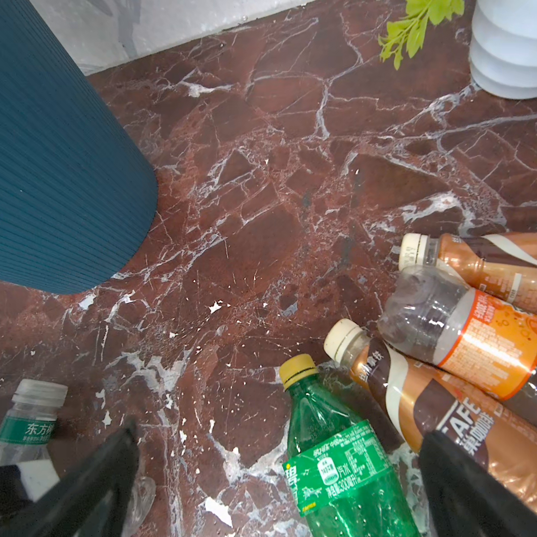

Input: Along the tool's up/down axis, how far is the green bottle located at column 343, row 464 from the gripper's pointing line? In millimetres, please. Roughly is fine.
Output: Down by 110 mm
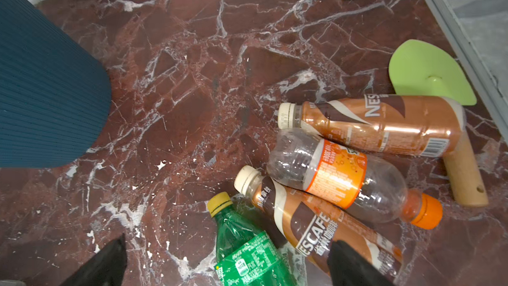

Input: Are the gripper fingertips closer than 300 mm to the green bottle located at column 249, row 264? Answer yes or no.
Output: Yes
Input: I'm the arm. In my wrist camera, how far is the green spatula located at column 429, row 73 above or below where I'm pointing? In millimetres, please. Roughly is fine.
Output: Up by 31 mm
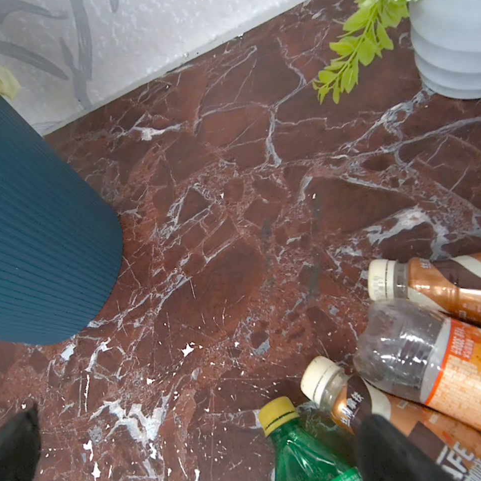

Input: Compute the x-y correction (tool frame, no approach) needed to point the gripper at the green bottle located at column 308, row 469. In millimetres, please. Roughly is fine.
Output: Right by 80 mm; down by 159 mm
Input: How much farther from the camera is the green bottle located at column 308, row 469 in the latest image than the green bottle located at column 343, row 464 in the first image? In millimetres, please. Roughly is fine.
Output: 40 mm
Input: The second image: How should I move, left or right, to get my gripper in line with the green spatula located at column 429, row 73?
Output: Right
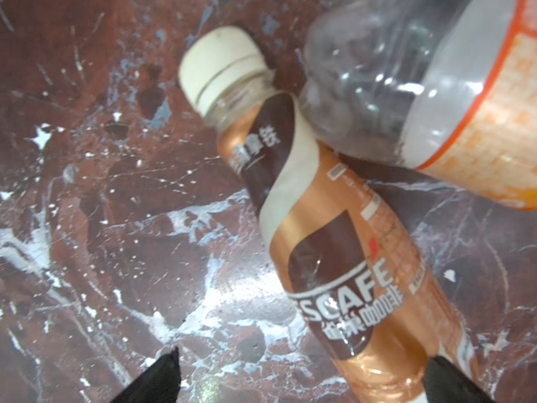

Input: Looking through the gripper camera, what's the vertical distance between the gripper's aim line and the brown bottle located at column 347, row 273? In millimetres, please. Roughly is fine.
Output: Up by 28 mm
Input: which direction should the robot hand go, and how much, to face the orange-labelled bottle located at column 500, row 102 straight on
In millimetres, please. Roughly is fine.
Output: Right by 51 mm; up by 82 mm
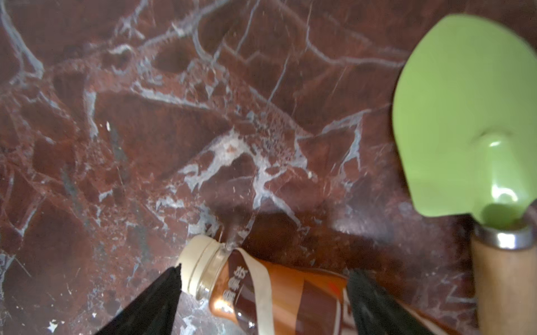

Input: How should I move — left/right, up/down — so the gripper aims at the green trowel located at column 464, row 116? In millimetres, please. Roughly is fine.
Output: Right by 104 mm; up by 67 mm
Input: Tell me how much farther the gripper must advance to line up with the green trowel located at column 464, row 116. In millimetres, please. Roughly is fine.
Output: 37 mm
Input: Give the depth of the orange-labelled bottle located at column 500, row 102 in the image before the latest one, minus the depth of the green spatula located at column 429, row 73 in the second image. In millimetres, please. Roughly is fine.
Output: -185 mm
